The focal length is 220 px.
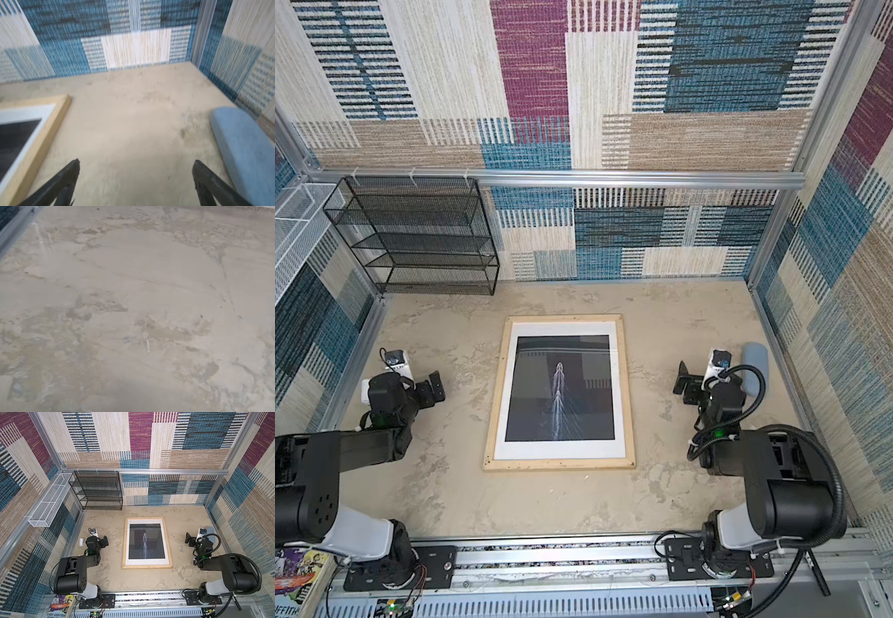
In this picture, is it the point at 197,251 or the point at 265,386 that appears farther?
the point at 197,251

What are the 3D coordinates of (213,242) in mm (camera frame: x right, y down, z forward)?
(95, -77, 300)

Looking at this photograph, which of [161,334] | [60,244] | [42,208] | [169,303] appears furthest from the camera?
[42,208]

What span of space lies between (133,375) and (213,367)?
0.222ft

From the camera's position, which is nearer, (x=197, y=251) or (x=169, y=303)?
(x=169, y=303)

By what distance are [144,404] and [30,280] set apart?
0.173 metres

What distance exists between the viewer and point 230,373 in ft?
0.603

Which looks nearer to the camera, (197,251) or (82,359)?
(82,359)

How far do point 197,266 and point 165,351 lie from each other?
0.119m

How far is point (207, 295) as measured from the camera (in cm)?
24.0

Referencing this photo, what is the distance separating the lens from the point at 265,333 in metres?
0.213

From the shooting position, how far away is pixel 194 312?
8.83 inches

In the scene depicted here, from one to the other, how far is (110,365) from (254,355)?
0.412ft

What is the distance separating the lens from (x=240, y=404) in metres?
0.168

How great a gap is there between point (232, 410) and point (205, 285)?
12.7 centimetres

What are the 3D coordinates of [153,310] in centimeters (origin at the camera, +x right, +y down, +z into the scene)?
(1.5, 0.2, 22.3)

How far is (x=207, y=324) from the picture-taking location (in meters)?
0.215

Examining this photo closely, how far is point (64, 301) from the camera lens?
22.4 centimetres

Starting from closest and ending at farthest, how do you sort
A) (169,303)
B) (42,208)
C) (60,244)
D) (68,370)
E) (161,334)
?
1. (68,370)
2. (161,334)
3. (169,303)
4. (60,244)
5. (42,208)

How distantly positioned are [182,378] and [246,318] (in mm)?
93

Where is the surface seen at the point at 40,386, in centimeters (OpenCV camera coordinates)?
(-7.6, 5.7, 16.7)

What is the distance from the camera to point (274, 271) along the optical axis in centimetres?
27.0

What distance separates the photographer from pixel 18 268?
0.826ft
